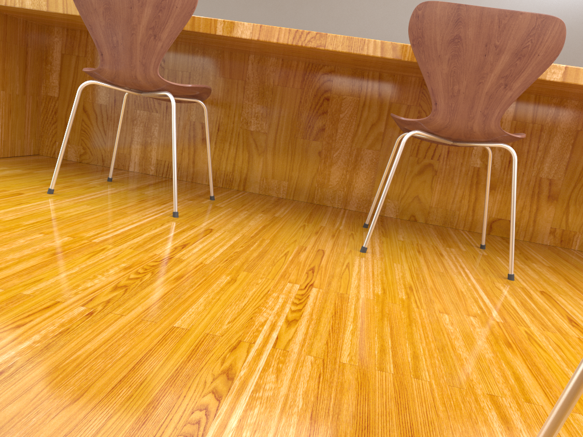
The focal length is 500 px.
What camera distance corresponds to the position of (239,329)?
82cm

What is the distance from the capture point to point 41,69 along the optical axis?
2.18 meters

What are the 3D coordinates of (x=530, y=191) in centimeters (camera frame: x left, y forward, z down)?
(-93, 197, -11)

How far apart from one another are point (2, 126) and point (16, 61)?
27cm

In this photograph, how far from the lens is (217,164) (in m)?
2.14

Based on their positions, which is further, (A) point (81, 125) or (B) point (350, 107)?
(A) point (81, 125)

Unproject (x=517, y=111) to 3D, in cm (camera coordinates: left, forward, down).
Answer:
(-86, 192, -41)

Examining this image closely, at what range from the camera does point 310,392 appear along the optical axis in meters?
0.66

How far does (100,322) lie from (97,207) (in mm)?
785

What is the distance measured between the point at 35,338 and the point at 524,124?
1.83 m

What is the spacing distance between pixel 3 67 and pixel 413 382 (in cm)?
197

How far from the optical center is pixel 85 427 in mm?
528

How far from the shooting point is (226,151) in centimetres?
213

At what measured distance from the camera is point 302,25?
6.68 ft

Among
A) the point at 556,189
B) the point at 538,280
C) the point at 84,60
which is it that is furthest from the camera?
the point at 84,60

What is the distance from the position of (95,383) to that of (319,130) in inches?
62.5

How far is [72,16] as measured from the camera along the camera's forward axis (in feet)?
5.57

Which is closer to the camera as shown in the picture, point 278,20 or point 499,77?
point 499,77

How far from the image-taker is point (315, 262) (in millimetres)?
1259

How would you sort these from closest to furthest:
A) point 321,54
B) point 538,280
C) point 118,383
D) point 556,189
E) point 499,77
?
point 118,383 < point 499,77 < point 538,280 < point 321,54 < point 556,189

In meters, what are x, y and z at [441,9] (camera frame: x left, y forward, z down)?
(-0.38, 1.29, -0.53)

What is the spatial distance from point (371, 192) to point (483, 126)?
29.2 inches
